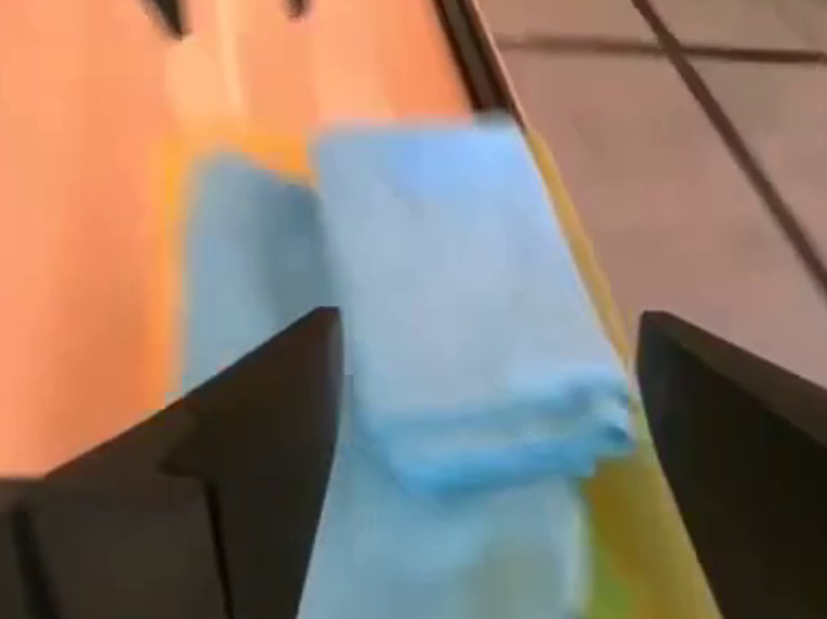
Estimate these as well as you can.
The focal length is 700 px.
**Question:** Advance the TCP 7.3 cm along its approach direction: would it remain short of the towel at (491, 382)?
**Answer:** Yep.

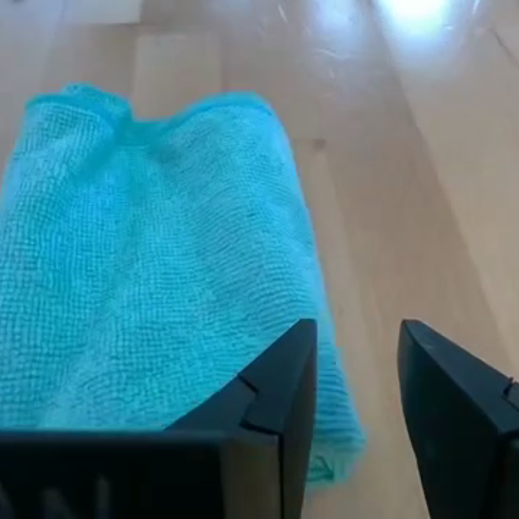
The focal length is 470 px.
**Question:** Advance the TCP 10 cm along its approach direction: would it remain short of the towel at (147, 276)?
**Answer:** Nope.

